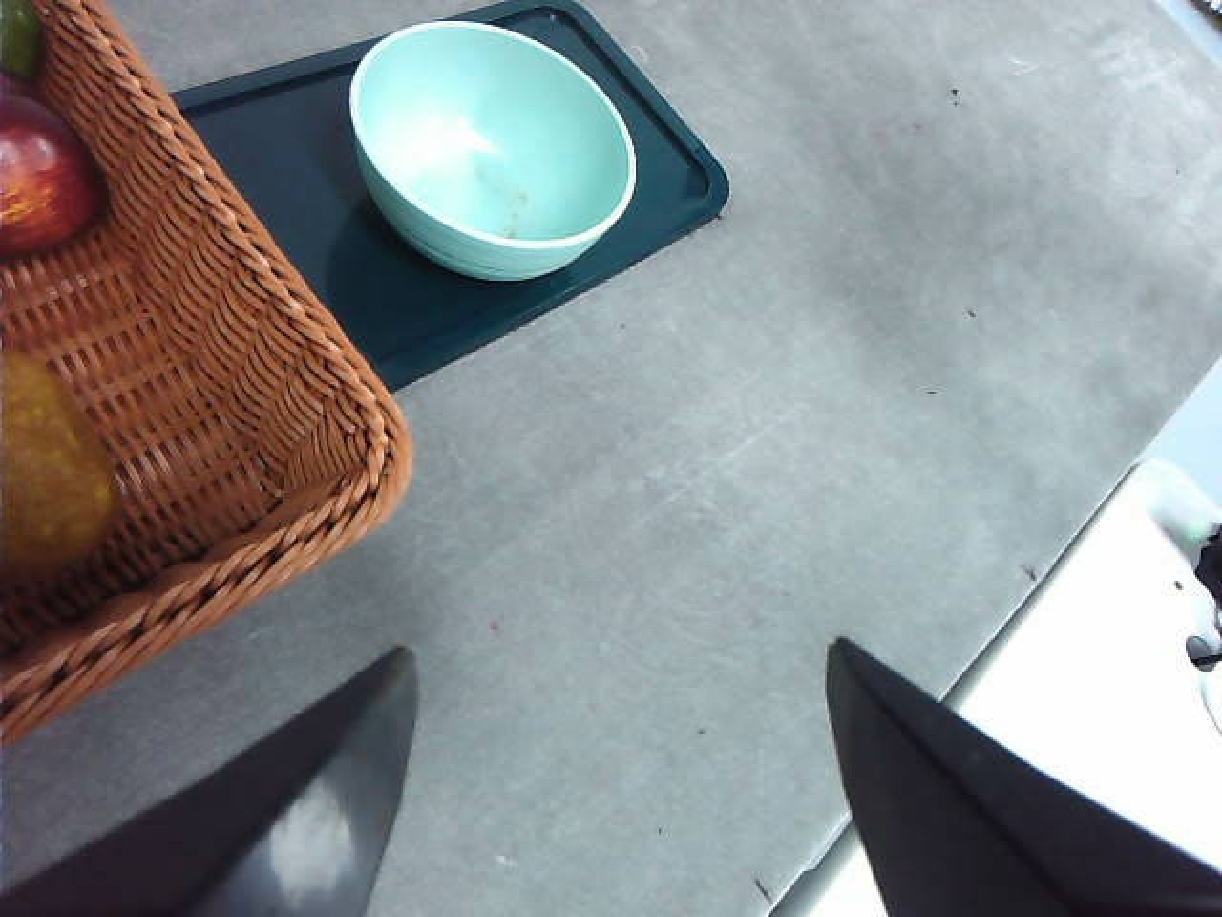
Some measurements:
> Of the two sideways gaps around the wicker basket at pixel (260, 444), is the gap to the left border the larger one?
no
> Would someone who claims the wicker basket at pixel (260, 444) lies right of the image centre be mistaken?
yes
